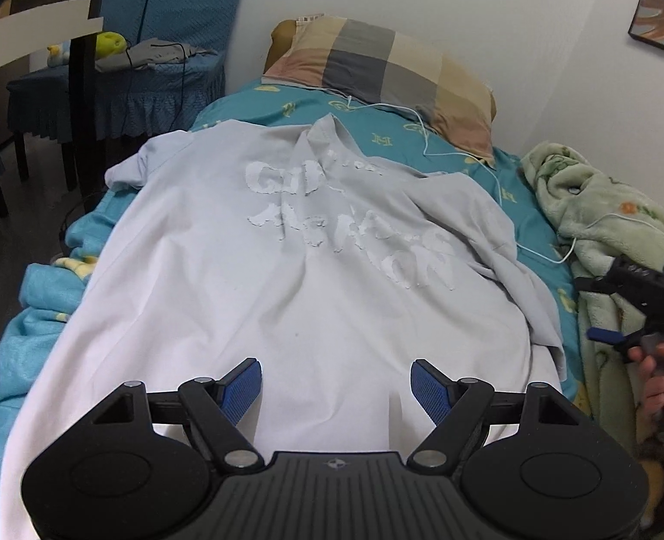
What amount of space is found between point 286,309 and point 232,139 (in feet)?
0.824

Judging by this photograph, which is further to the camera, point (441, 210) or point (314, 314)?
point (441, 210)

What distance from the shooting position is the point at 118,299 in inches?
6.98

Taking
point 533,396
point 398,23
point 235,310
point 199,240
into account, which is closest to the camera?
point 533,396

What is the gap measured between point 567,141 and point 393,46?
0.764 m

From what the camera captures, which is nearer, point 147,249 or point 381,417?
point 381,417

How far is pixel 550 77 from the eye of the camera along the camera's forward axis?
0.949 m

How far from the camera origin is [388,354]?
0.216 m

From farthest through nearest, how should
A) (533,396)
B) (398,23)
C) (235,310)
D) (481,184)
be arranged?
1. (398,23)
2. (481,184)
3. (235,310)
4. (533,396)

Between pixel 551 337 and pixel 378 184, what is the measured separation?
0.257 m

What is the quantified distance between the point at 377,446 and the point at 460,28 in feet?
4.337

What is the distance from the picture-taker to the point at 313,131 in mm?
450

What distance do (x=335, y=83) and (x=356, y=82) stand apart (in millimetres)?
59

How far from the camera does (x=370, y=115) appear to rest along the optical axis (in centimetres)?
71.5

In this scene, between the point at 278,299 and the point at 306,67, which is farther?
the point at 306,67

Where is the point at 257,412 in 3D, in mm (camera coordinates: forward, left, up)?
(168, 43, -81)

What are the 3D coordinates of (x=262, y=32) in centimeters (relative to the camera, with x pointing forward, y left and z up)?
(95.0, 26.0, 89.6)

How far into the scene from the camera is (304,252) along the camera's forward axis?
0.913 ft

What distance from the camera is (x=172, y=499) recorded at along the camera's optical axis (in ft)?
0.140

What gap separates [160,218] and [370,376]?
0.215m

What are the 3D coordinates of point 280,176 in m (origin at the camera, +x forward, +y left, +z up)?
(0.364, 0.060, 0.110)

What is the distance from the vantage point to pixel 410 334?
0.751ft

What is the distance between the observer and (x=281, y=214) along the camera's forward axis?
318 mm
